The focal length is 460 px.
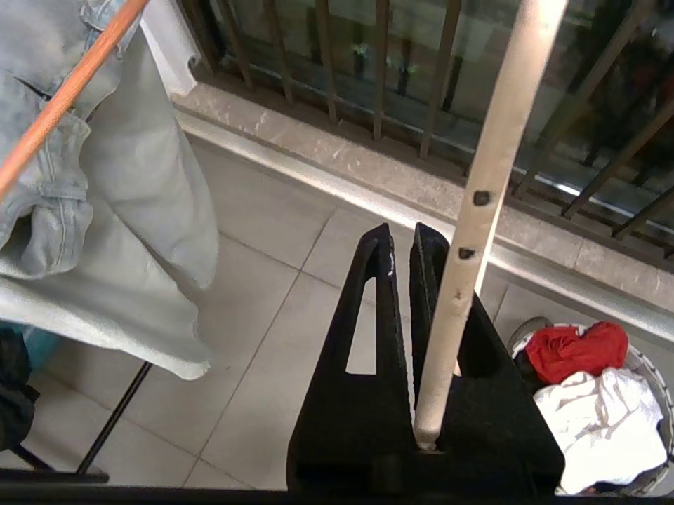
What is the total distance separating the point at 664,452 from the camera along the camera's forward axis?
83.5 cm

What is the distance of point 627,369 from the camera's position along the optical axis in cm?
89.0

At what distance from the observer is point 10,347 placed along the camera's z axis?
2.546 feet

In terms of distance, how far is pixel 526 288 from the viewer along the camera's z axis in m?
1.351

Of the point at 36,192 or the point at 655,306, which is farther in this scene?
the point at 655,306

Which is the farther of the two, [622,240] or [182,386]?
[182,386]

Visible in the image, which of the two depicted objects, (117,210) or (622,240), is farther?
(622,240)

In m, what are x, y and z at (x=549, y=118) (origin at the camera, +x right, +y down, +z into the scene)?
(0.408, -0.257, 0.860)

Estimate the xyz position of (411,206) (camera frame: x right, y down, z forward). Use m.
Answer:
(0.197, -0.123, 1.212)

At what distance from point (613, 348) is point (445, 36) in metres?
0.707

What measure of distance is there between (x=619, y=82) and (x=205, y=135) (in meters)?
1.182

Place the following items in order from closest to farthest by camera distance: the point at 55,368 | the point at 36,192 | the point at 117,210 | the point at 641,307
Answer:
the point at 36,192, the point at 117,210, the point at 641,307, the point at 55,368

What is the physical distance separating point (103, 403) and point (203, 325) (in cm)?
35.5

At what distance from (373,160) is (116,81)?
0.817 meters

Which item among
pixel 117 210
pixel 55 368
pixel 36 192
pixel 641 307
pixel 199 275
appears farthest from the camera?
pixel 55 368

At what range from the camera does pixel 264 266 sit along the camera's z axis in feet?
4.743

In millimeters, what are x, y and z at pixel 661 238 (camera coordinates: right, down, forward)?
(756, -34, 1023)

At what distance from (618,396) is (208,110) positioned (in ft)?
4.048

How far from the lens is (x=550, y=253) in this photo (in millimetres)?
1111

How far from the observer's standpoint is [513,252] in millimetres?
1232

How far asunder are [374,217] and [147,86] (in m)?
0.912

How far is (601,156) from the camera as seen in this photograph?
889 mm

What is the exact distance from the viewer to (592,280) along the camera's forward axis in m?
1.094
